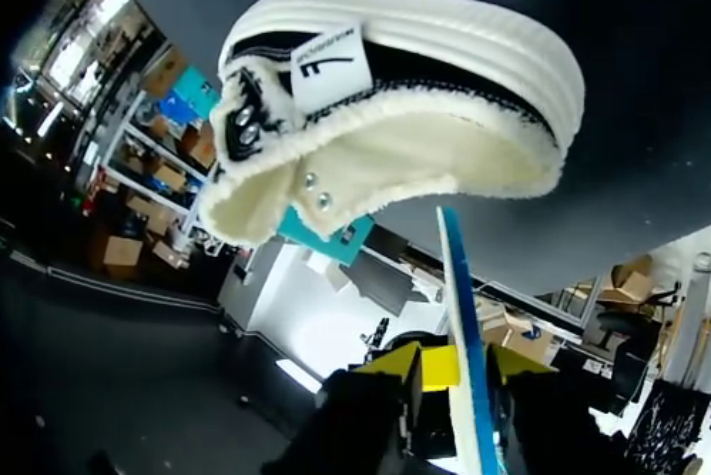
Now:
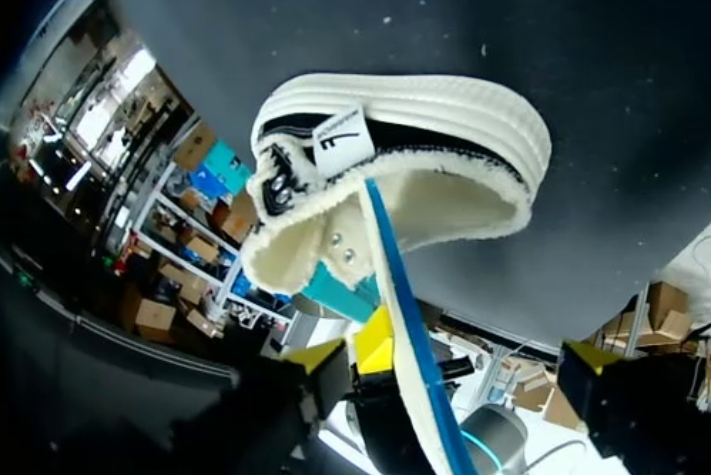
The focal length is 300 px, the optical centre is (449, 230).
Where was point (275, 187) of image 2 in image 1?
[240, 122]
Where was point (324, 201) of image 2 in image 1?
[301, 145]
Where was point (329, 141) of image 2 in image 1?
[313, 67]
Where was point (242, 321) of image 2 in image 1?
[208, 249]
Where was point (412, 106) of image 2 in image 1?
[428, 31]
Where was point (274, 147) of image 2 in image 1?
[243, 72]
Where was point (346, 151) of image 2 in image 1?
[334, 81]
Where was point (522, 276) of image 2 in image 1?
[505, 226]
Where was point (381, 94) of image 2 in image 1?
[387, 14]
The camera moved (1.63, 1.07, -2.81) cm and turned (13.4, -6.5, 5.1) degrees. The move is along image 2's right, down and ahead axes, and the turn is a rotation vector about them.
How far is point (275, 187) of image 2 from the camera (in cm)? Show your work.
In image 1: (240, 122)
Lens distortion: too large to triangulate
Depth by eye: about 15.6 cm
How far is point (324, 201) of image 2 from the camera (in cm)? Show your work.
In image 1: (301, 145)
Lens distortion: too large to triangulate
Depth by eye: about 13.5 cm
